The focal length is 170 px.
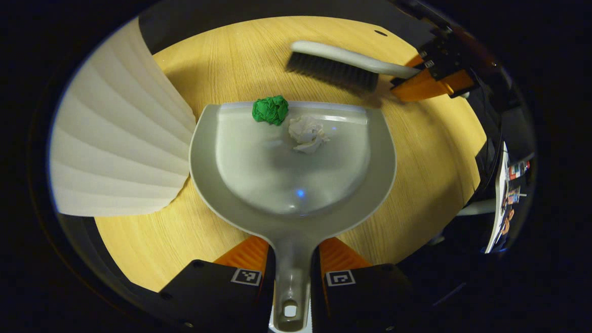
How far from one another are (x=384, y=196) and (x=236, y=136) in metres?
0.151

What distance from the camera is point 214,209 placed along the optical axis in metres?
0.105

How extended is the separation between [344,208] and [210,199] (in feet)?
0.370

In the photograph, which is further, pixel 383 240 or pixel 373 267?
pixel 383 240

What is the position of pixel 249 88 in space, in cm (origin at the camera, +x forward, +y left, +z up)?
(18.8, 6.1, 12.0)

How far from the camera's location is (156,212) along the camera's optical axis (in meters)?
0.154

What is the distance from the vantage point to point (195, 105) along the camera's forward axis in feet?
0.602

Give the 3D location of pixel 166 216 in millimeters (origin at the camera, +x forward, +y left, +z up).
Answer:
(154, 170, -76)

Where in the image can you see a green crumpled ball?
[270, 110]

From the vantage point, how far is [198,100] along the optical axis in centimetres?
18.5

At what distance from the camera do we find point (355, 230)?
0.523ft

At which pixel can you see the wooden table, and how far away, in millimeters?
(423, 152), 180 millimeters

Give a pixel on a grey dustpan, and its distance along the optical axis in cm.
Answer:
[251,181], 15.0 cm

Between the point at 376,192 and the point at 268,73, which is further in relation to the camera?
the point at 268,73

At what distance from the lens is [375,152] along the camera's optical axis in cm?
14.4

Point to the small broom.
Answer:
(337, 64)

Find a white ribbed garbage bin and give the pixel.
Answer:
(119, 131)

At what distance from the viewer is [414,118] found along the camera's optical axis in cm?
18.9

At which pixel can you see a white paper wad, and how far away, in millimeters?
[308,134], 148 millimeters

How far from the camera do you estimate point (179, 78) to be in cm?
19.5

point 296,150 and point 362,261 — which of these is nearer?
point 362,261

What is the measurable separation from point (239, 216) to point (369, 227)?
0.463 ft

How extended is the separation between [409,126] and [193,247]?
0.347 metres
